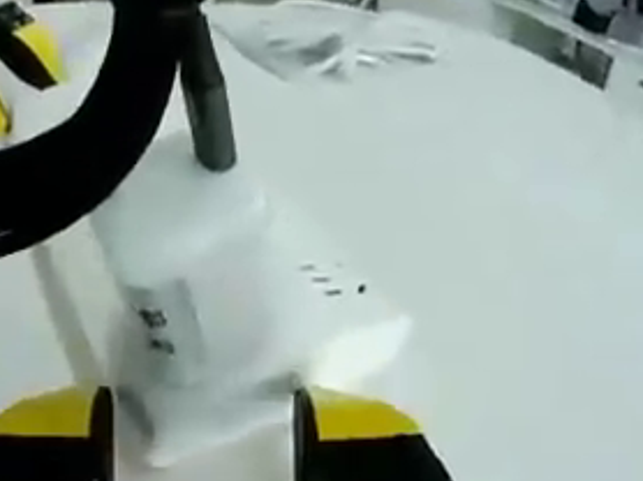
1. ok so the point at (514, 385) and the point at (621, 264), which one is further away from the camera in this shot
The point at (621, 264) is the farther one.
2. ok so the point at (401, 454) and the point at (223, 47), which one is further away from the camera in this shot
The point at (223, 47) is the farther one.
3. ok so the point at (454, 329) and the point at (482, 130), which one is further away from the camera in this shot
The point at (482, 130) is the farther one.
